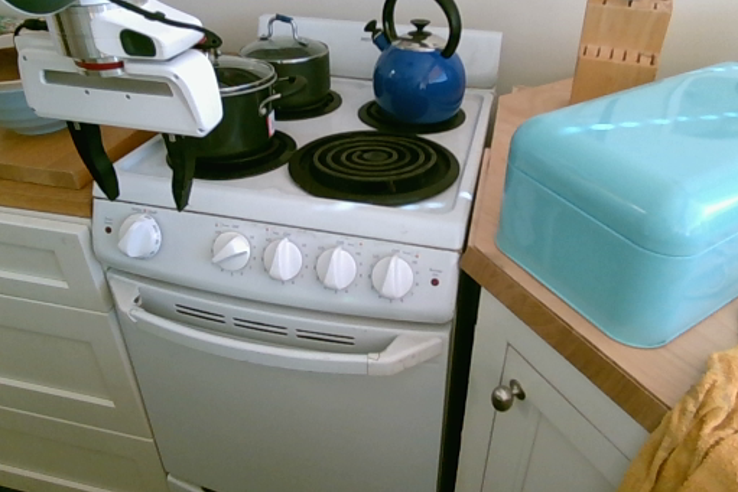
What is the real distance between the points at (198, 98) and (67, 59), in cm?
13.4
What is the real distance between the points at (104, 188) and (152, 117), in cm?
12.8
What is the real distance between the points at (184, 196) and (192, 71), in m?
0.151
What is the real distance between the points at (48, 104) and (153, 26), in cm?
16.2
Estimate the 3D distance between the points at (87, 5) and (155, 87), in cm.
8.6
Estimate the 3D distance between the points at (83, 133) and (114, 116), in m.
0.058
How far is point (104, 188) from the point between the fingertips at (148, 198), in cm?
4.6
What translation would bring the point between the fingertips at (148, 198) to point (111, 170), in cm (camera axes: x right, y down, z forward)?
-3.8, -3.0, -0.2
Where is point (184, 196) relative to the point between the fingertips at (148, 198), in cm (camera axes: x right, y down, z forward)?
4.6, -0.2, -2.0
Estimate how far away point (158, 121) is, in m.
0.539
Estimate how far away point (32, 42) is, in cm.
54.5
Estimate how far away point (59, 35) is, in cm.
48.7
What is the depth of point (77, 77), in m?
0.540
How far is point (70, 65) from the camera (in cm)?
53.2
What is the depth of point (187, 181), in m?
0.595
